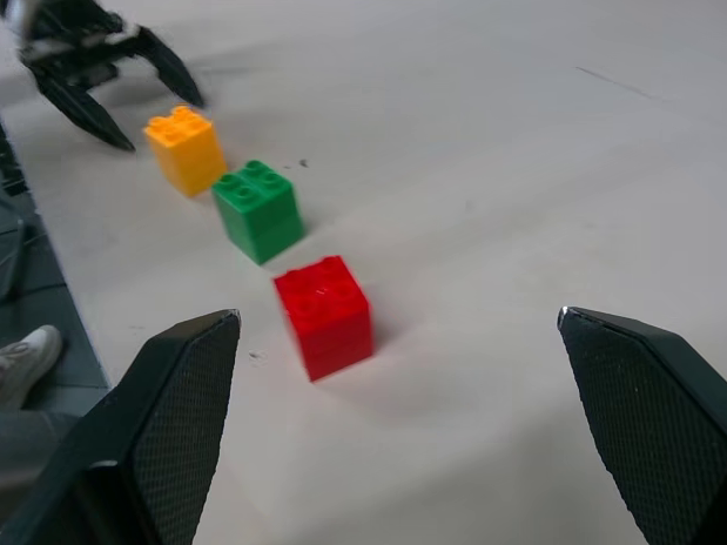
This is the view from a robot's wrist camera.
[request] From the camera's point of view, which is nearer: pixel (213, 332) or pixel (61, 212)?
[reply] Pixel (213, 332)
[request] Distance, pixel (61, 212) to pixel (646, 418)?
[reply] ~12 in
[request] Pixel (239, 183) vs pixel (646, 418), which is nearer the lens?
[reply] Pixel (646, 418)
